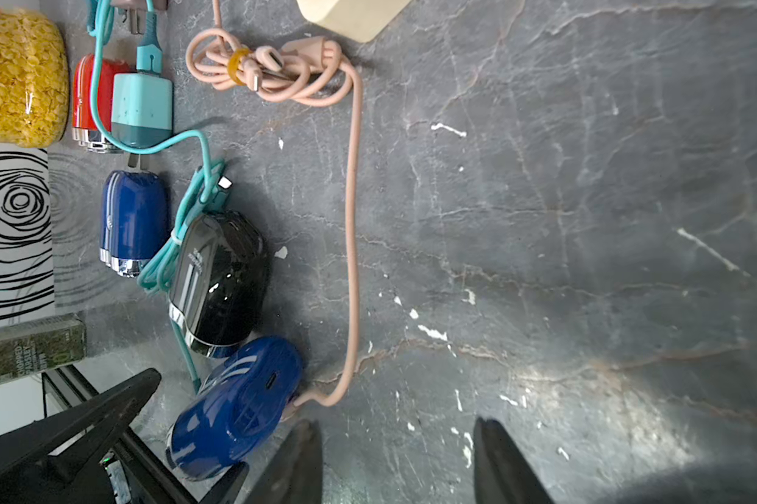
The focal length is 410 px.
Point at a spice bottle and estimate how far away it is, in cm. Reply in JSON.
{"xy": [8, 352], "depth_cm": 39.7}
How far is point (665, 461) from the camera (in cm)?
11.5
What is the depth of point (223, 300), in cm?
21.0
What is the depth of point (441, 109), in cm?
15.4
